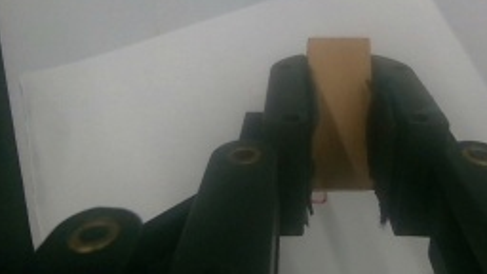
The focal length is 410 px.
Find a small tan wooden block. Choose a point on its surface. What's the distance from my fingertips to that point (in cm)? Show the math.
Where the fingertips would meet: pixel (335, 111), depth ≈ 11.2 cm
Small tan wooden block: pixel (339, 56), depth ≈ 10.4 cm
Ahead = object depth − fingertip depth = 10.4 − 11.2 = -0.8 cm
Right of the fingertips ≈ 0.0 cm
Down from the fingertips ≈ -1.5 cm
Total distance = √(ahead² + right² + down²) = √((-0.8)² + 0.0² + (-1.5)²) = 1.7 cm
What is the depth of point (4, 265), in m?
0.12
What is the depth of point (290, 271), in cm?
12.0
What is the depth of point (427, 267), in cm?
12.2
